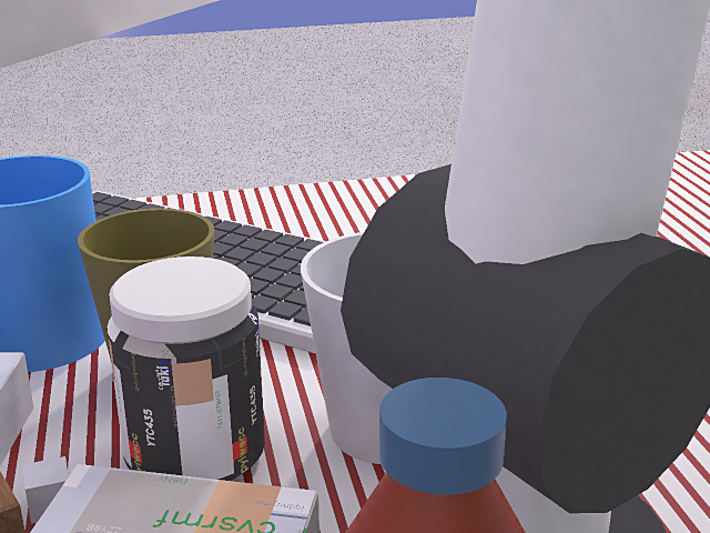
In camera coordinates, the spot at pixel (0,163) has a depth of 63.9 centimeters.
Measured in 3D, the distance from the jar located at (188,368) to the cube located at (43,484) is 9.2 centimeters.
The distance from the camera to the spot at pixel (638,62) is 31.7 centimeters.
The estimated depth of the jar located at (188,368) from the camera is 46.9 centimeters.
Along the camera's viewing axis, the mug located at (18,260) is 58.0 centimeters out.
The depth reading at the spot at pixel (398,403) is 24.2 centimeters.
